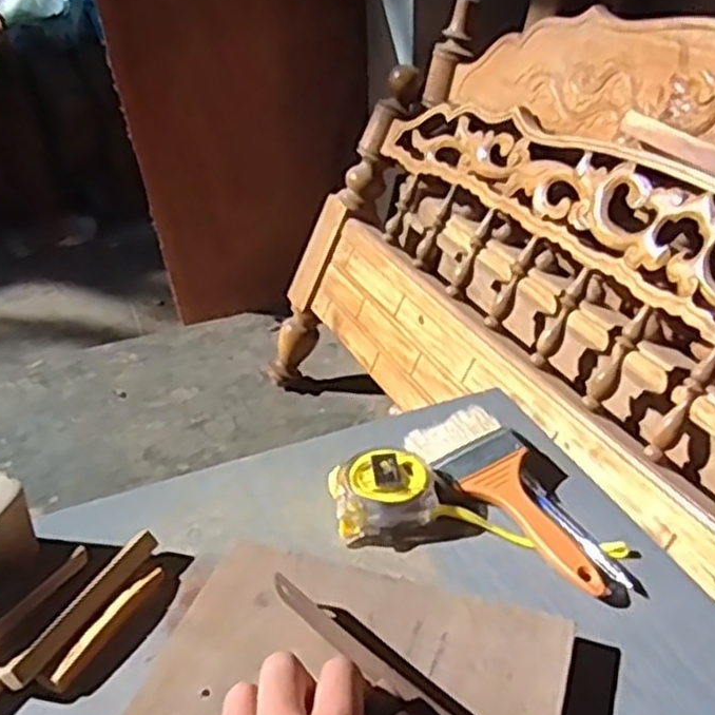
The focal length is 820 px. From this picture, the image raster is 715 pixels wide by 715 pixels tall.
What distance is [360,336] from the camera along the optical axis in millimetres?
1367

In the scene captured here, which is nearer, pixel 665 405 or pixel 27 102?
pixel 665 405

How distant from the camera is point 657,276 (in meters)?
0.927

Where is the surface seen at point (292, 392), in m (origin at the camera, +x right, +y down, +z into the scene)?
(-0.126, 0.070, 1.600)

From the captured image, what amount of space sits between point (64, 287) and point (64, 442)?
1060 mm

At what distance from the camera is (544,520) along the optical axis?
1.764ft

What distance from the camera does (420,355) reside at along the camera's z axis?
1.222m

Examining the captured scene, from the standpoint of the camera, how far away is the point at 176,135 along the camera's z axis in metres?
1.652

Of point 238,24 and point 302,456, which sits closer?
point 302,456

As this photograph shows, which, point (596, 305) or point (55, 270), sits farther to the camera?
point (55, 270)

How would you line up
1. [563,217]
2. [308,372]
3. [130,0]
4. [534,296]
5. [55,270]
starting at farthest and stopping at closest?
[55,270] > [308,372] > [130,0] > [534,296] > [563,217]

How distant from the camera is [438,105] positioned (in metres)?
1.349

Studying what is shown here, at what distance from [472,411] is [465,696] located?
248 mm

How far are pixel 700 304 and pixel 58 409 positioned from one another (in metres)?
1.170

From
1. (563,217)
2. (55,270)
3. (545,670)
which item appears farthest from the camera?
(55,270)

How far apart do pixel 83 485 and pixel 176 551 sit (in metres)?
0.913

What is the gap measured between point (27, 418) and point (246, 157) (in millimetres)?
674

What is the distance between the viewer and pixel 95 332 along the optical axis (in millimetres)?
2263

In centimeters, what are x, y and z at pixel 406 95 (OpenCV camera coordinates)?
(8.5, -45.0, 143.4)

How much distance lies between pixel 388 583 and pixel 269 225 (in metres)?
1.417

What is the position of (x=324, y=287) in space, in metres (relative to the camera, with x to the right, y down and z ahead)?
(-0.059, -0.125, 1.484)

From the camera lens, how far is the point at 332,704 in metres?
0.353

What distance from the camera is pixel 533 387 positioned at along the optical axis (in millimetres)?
1025
